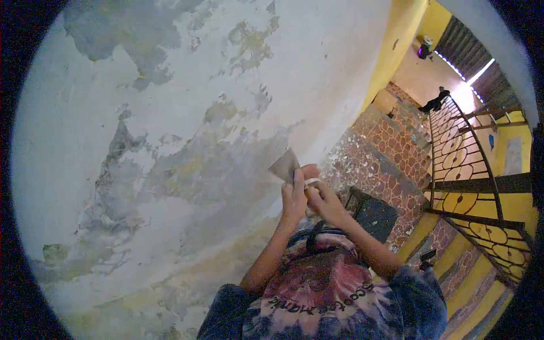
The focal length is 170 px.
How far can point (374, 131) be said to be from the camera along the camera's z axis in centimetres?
151.7

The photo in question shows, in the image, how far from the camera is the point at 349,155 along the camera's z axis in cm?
134.9

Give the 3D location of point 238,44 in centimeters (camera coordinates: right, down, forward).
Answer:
(-4.0, -12.2, 13.9)

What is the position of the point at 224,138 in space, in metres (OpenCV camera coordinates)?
(-0.078, -0.041, 0.238)

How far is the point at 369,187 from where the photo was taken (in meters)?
1.276

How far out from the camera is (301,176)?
35.9 centimetres

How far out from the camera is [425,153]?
155.3 cm

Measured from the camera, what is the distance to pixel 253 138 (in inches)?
12.09

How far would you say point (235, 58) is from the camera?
0.151 meters

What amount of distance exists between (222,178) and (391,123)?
211.1cm

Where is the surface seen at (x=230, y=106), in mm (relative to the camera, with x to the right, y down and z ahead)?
(-59, -76, 202)

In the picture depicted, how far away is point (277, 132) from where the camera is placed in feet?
1.224

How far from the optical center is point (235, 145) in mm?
278

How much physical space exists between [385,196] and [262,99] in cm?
137.1
